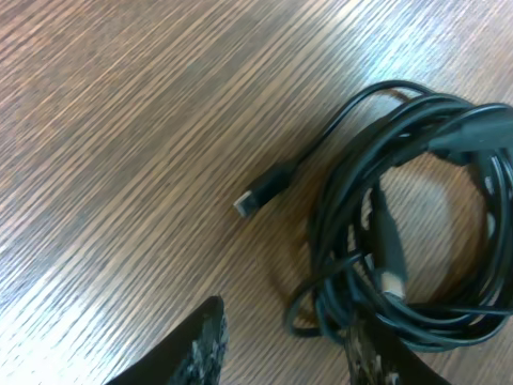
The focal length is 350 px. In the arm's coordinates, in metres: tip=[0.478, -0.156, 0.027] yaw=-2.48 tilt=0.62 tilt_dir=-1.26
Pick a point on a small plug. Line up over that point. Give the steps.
Small plug: pixel (264, 195)
Where the gripper would land: (263, 293)
Offset right in the picture ≈ 0.000 m
Offset up in the picture ≈ 0.037 m
Picture right, in the arm's axes = (cos(yaw), sin(yaw)) = (cos(-2.48), sin(-2.48)) = (-0.789, -0.614)
Picture up, in the arm's axes = (-sin(yaw), cos(yaw)) = (0.614, -0.789)
Move = offset right × picture right + offset up × picture up = 0.000 × (-0.789, -0.614) + 0.037 × (0.614, -0.789) = (0.023, -0.029) m
New position = tip + move = (0.478, -0.156) + (0.023, -0.029) = (0.501, -0.185) m
Distance to move = √(0.023² + (-0.029)²) = 0.037 m
Lined up before moving (within 0.02 m)? 0.037 ≥ 0.02, so no
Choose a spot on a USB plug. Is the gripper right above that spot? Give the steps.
USB plug: pixel (487, 126)
Where the gripper would land: (263, 293)
Offset right in the picture ≈ 0.075 m
Offset up in the picture ≈ 0.062 m
Picture right, in the arm's axes = (cos(yaw), sin(yaw)) = (cos(-2.48), sin(-2.48)) = (-0.789, -0.614)
Picture up, in the arm's axes = (-sin(yaw), cos(yaw)) = (0.614, -0.789)
Move = offset right × picture right + offset up × picture up = 0.075 × (-0.789, -0.614) + 0.062 × (0.614, -0.789) = (-0.021, -0.095) m
New position = tip + move = (0.478, -0.156) + (-0.021, -0.095) = (0.457, -0.251) m
Distance to move = √((-0.021)² + (-0.095)²) = 0.097 m
Lined up (within 0.02 m)? 0.097 ≥ 0.02, so no
